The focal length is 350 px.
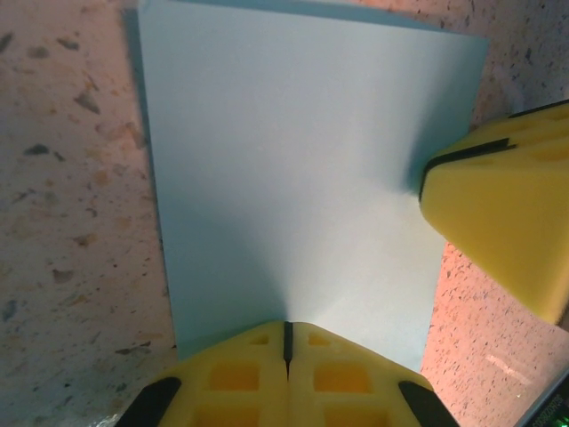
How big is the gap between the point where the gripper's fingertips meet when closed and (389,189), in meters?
0.05

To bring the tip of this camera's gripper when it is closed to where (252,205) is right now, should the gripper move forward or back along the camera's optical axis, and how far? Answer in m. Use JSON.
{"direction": "back", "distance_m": 0.017}

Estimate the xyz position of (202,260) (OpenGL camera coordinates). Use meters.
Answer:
(-0.018, -0.010, -0.074)

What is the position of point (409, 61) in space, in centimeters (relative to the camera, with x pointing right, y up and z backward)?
(3.2, 3.9, -8.8)

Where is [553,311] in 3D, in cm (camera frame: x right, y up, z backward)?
(5.7, -2.1, -7.2)

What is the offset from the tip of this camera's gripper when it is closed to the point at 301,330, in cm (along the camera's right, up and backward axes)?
(0.3, 0.6, 1.0)

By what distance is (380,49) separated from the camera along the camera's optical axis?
0.268ft

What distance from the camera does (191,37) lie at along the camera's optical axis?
0.06 m

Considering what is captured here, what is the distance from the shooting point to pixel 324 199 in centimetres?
8.7

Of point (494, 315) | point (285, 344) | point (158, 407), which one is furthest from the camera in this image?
point (494, 315)

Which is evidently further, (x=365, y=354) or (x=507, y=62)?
(x=507, y=62)

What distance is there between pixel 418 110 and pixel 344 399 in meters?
0.07

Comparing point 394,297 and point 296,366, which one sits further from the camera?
point 394,297

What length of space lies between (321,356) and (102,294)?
0.04 metres

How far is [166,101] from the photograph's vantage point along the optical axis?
0.06m

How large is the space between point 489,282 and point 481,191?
10.4 cm

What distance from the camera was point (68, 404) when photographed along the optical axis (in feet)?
0.22

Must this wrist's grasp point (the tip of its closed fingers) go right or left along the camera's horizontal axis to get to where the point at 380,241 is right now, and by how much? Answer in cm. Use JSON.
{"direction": "right", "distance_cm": 2.7}

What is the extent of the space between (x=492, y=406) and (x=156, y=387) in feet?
0.84

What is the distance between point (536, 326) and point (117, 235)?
0.27 m

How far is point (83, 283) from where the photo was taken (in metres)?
0.06

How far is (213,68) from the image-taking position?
0.06 metres

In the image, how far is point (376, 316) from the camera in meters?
0.12

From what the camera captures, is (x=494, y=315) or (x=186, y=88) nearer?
(x=186, y=88)

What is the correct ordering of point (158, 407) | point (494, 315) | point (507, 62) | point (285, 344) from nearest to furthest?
point (158, 407)
point (285, 344)
point (507, 62)
point (494, 315)

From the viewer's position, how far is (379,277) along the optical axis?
0.359 ft
